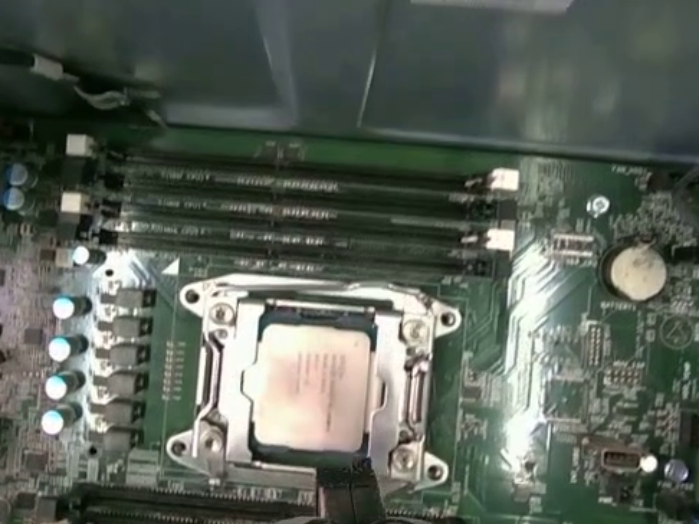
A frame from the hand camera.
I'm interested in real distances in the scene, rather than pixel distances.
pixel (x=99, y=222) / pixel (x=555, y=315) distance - 16.9 centimetres
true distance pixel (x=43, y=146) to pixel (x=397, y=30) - 14.9 centimetres
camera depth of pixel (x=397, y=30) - 12.7 centimetres
